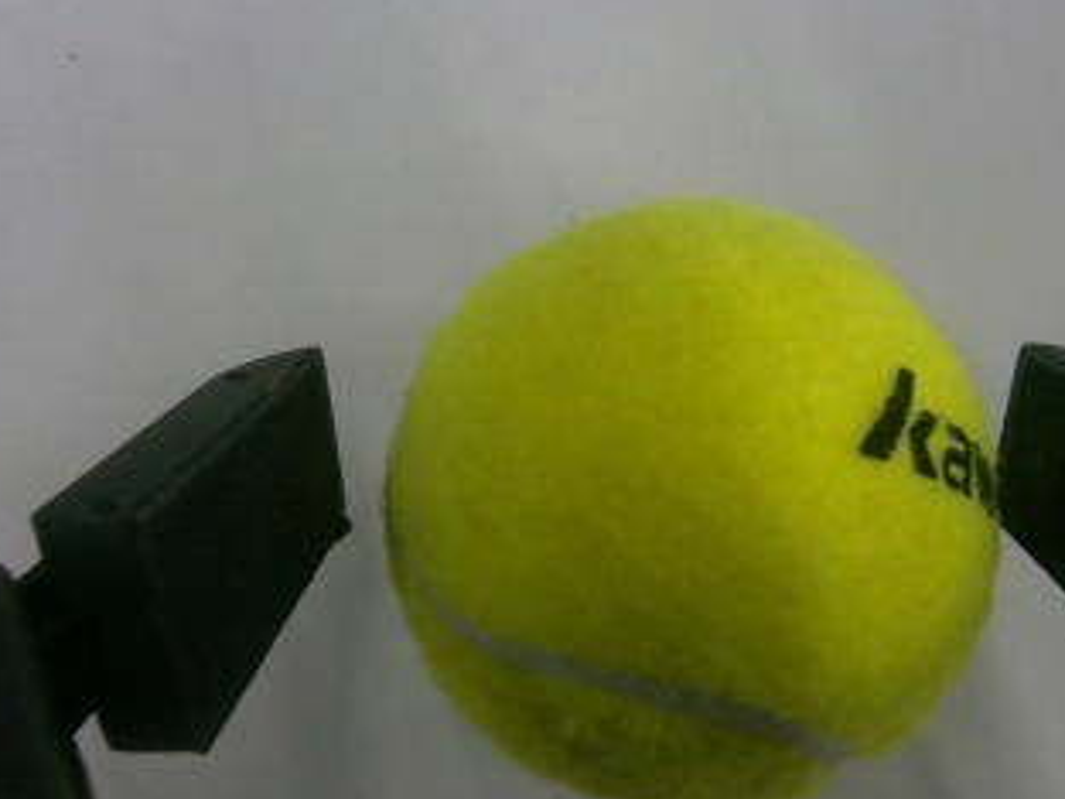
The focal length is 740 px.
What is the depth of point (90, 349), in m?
0.123
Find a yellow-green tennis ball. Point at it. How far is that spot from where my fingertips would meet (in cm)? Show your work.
Where the fingertips would meet: at (671, 452), depth ≈ 11.2 cm
Yellow-green tennis ball: at (691, 517), depth ≈ 6.3 cm
Forward = object depth − fingertip depth = 6.3 − 11.2 = -4.9 cm
Right of the fingertips ≈ -0.2 cm
Down from the fingertips ≈ 0.2 cm
Total distance = √(forward² + right² + down²) = √((-4.9)² + (-0.2)² + 0.2²) = 4.9 cm
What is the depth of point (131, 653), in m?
0.060
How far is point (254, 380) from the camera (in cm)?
8.3
